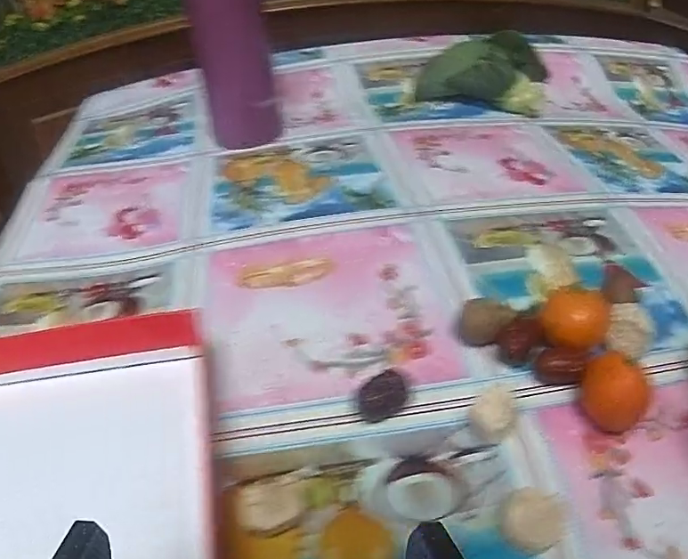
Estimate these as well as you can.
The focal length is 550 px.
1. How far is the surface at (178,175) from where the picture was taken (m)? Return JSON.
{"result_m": 0.427}
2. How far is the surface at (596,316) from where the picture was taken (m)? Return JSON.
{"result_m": 0.238}
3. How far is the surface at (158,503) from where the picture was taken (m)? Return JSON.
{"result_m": 0.190}
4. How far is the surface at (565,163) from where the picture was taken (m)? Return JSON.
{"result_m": 0.413}
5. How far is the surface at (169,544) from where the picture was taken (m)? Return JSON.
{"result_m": 0.176}
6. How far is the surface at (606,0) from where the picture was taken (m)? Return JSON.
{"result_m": 1.249}
